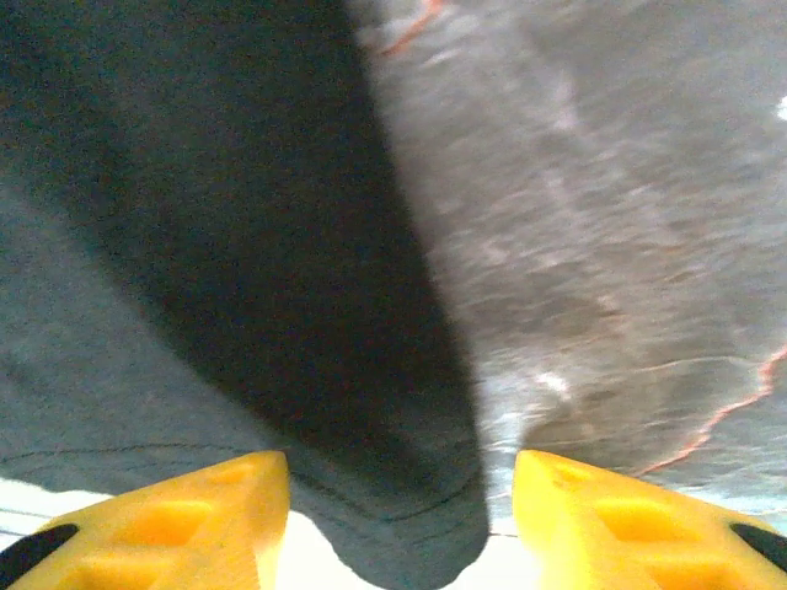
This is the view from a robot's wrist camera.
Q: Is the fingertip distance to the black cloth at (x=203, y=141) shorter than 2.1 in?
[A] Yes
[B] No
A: [B]
